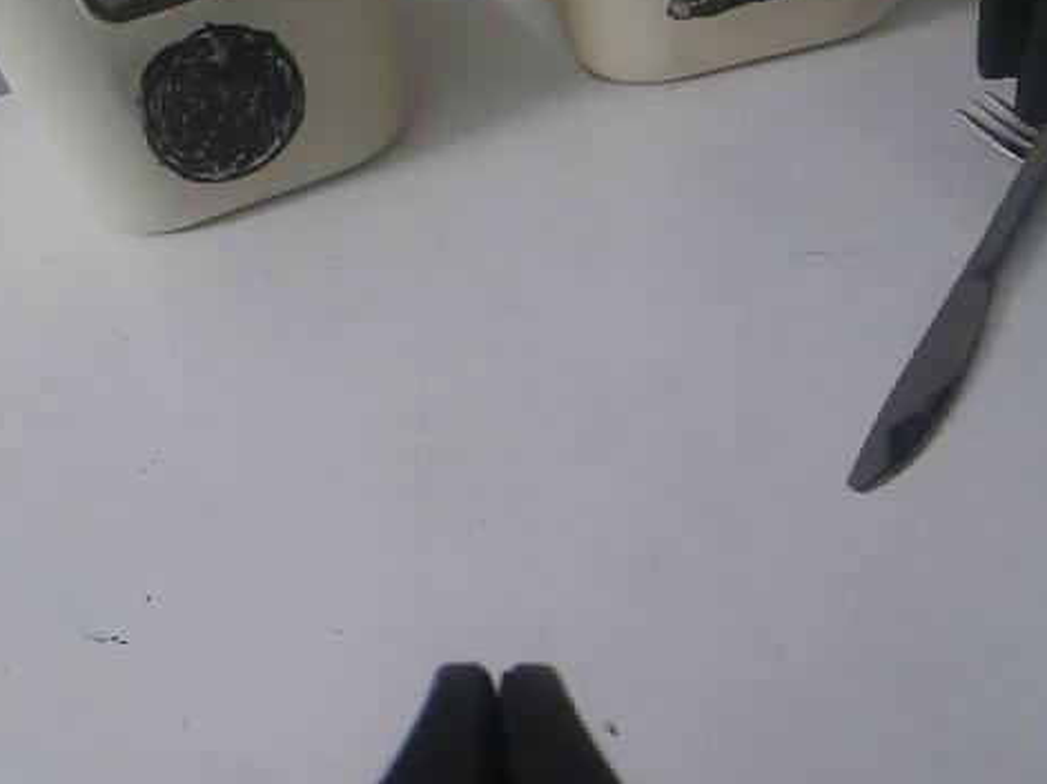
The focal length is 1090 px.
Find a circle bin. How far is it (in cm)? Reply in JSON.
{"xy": [201, 90], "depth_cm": 44.1}
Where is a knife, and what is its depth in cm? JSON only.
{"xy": [923, 395], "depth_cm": 32.9}
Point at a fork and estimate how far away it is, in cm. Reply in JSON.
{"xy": [987, 116], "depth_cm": 43.2}
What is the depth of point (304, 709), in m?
0.289
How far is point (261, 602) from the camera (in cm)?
31.9
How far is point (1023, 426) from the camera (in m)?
0.314
